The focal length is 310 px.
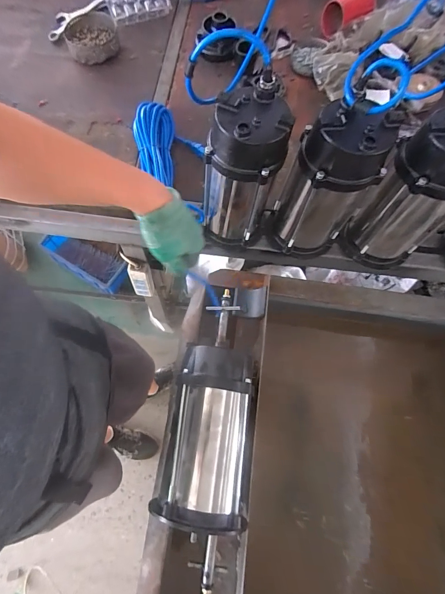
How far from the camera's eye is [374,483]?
0.690 m

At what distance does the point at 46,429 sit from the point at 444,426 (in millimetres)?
801

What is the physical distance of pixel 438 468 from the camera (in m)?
0.687

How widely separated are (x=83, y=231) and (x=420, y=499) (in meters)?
0.908

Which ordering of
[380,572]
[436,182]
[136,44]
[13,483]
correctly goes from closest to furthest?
[13,483] < [436,182] < [380,572] < [136,44]

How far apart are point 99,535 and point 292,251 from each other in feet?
3.949

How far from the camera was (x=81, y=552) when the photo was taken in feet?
3.397

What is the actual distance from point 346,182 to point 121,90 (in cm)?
67.0

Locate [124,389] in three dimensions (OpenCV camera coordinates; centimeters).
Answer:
(-20.3, 19.0, 60.6)

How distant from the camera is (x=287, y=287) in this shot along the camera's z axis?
0.641 m

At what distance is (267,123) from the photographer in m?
0.465

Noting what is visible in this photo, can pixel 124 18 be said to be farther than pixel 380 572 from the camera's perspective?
Yes

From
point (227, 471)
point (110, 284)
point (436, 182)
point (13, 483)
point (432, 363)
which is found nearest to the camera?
point (13, 483)

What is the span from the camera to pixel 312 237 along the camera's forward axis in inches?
24.85

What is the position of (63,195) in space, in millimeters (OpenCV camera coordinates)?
(-199, -124, 378)

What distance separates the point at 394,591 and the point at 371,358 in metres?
0.454

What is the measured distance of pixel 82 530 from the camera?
3.422 ft

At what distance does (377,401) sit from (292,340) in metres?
0.239

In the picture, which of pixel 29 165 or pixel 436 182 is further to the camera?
pixel 436 182

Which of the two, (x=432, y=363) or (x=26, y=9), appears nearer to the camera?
(x=432, y=363)

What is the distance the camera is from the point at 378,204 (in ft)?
1.996

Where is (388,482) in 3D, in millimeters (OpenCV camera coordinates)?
(351, 402, 688)

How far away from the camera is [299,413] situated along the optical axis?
0.803m
